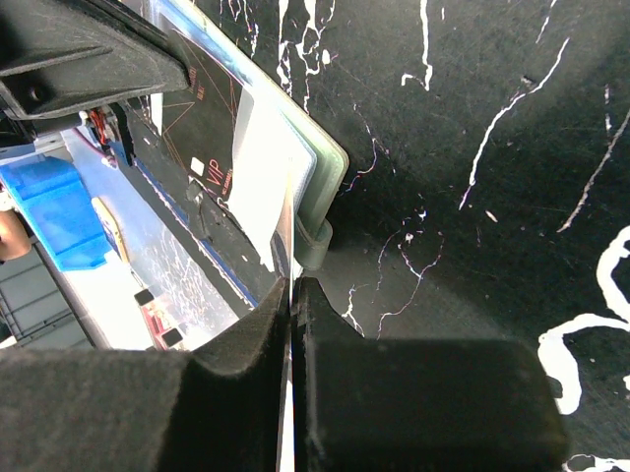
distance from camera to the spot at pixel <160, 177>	35.9 centimeters.
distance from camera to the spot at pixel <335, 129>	15.1 centimeters.
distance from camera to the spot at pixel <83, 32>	16.7 centimeters.
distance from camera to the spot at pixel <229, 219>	28.3 centimeters.
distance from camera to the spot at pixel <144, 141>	35.2 centimeters.
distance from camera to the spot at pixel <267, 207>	20.3 centimeters.
